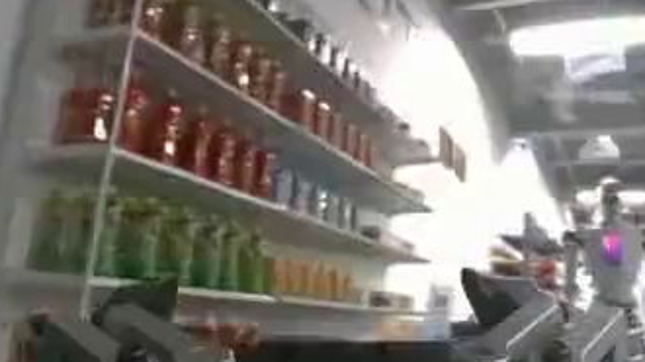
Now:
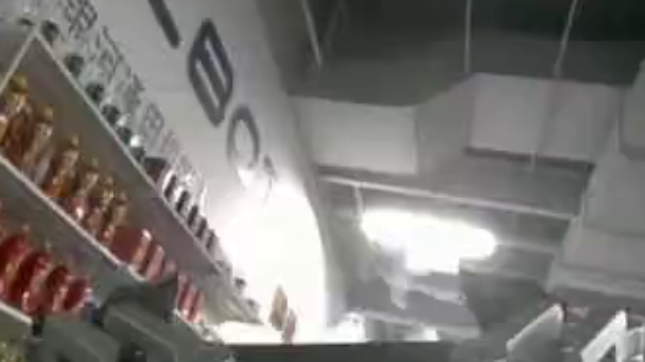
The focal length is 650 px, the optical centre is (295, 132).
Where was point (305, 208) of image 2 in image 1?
[447, 43]
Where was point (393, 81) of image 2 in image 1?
out of view
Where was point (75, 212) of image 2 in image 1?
[241, 85]
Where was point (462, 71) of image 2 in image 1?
out of view
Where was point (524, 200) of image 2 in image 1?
out of view
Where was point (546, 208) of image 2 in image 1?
out of view
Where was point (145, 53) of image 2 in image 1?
out of view
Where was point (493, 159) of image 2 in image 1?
out of view
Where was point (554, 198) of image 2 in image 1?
out of view
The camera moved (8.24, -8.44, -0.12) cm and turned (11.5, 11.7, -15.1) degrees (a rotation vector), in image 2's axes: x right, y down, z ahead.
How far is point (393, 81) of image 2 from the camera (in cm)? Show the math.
Same point in image 1: out of view, so can't triangulate
Estimated depth ~ 478.2 cm
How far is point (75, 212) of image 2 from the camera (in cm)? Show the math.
Same point in image 1: (241, 85)
Lens distortion: small
Corrected for the turn = (241, 85) rotated by (-11.5, -11.7, 15.1) degrees = (101, 185)
Shift in y = 185 - 212 = -27 px
Pixels from centre = 185 - 132 = 53 px
Depth = (focal length * move down - pixels from centre * move ahead) / shift = (650 * (-8.44) - 53 * (-0.12)) / (-27) = (-5486 - (-6.36)) / (-27) = -5479.64 / (-27) = 202.9 cm
